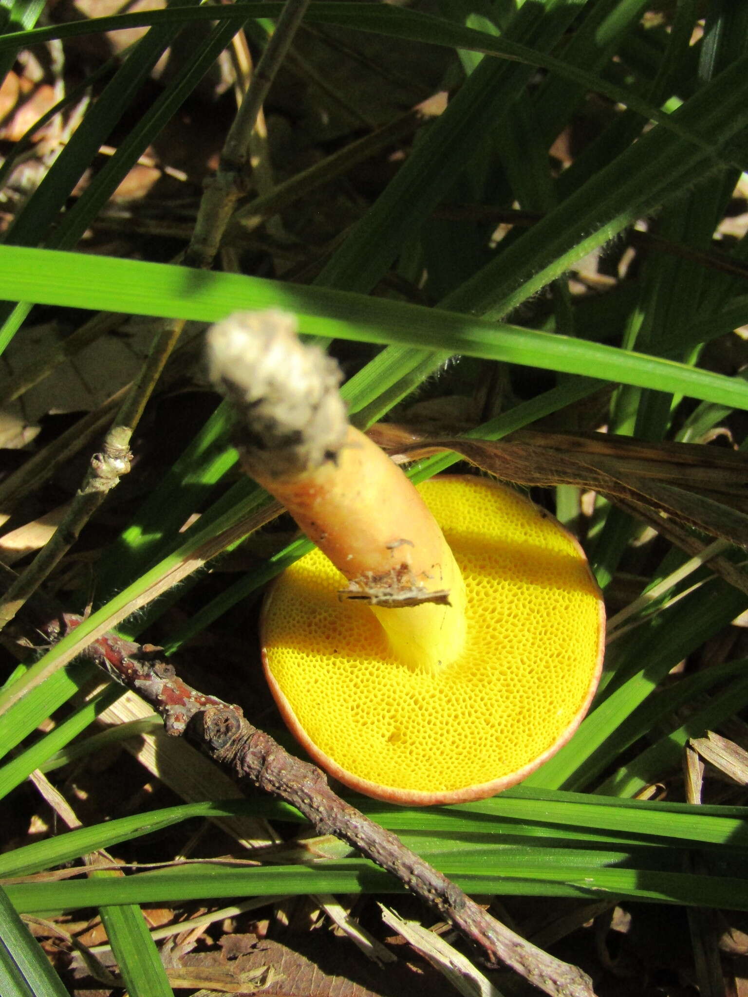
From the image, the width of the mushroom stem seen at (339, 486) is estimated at 0.5 inches.
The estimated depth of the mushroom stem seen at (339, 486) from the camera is 4.1 inches.
